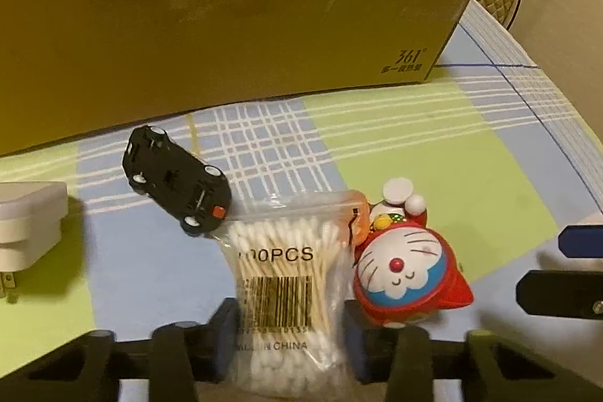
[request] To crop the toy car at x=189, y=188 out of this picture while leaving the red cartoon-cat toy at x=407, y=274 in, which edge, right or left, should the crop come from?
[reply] left
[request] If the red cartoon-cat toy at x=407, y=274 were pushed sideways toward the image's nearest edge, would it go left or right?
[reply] right
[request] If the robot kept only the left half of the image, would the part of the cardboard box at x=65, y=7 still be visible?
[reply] yes
